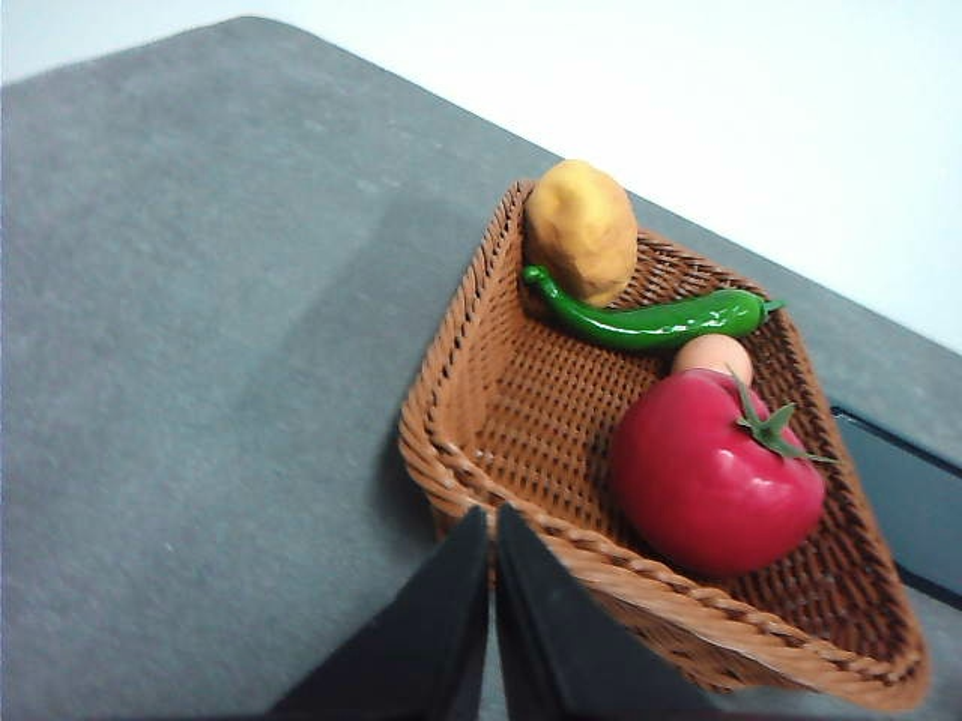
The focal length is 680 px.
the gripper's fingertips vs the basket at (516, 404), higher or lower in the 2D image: lower
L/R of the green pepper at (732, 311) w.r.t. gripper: right
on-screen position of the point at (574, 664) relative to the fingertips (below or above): below
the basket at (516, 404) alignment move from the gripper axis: right 10 mm, down 64 mm
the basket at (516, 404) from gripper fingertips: 206 mm
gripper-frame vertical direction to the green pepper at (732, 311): down
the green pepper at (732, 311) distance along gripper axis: 290 mm
